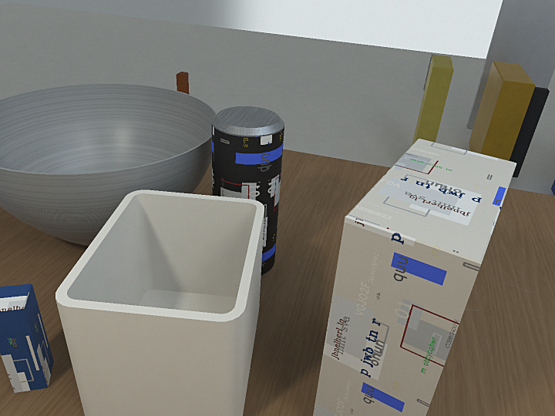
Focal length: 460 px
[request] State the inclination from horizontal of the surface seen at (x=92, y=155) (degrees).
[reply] 52 deg
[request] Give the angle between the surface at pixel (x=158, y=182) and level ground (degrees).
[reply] 77 deg
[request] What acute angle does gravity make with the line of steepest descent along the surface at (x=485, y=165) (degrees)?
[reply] 90 deg
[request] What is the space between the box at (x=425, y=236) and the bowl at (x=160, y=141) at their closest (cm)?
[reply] 15 centimeters
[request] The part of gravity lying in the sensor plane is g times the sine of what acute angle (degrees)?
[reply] 59 deg
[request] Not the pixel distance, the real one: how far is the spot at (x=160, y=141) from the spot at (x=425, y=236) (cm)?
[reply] 35 centimeters
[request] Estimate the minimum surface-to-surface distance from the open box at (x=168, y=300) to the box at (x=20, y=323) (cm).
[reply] 3 centimeters
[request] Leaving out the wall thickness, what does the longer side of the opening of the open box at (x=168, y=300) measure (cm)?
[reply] 11 centimeters
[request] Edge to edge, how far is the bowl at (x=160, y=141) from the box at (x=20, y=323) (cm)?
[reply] 7 centimeters
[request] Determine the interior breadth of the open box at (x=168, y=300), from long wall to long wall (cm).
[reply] 8 centimeters
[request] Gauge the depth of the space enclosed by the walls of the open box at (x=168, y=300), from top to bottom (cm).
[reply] 9 centimeters
